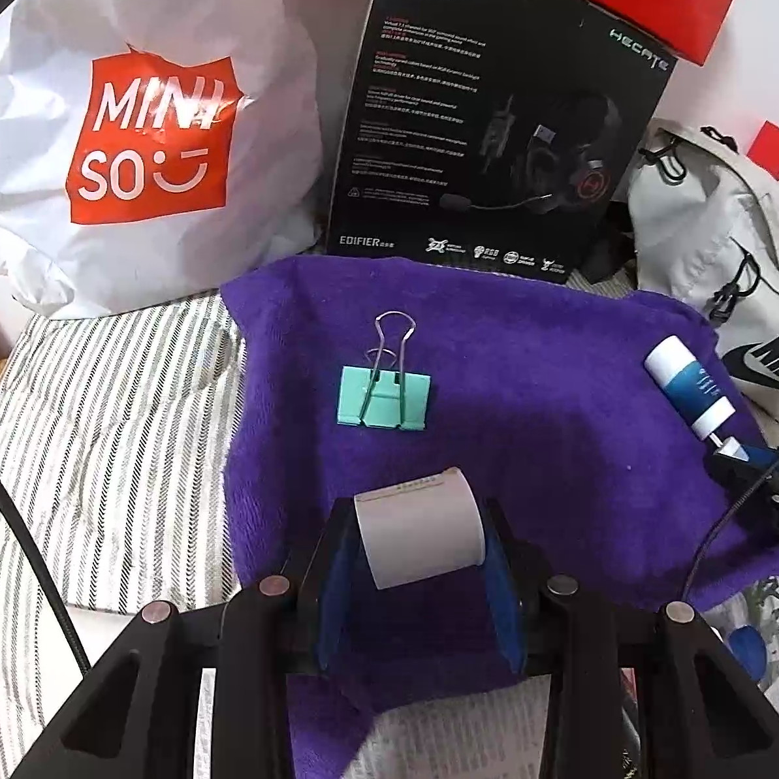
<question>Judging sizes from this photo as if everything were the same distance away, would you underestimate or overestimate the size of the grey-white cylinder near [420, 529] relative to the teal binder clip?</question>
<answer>Overestimate.</answer>
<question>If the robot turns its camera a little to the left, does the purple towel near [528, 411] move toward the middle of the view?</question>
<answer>No.</answer>
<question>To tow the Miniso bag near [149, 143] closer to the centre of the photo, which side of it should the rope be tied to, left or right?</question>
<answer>Right.</answer>
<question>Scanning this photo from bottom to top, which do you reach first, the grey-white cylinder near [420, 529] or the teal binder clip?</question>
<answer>The grey-white cylinder.</answer>
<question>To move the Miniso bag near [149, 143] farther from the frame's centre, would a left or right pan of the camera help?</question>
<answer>Right.</answer>
